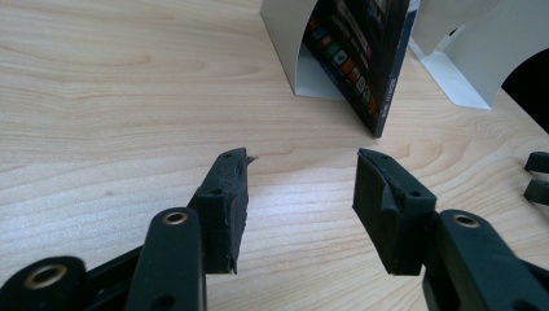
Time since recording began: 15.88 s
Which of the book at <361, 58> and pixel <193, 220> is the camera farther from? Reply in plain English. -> The book at <361, 58> sits farther back.
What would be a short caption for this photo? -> Open gripper facing a leaning dark item
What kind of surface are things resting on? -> A light wood-grain tabletop
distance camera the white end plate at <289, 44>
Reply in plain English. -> It's about 259 millimeters away.
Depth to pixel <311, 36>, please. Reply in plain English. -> Close to 315 millimeters.
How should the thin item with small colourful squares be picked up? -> Grip it gently across its thin side
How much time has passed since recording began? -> 15.88 s have passed since recording began.
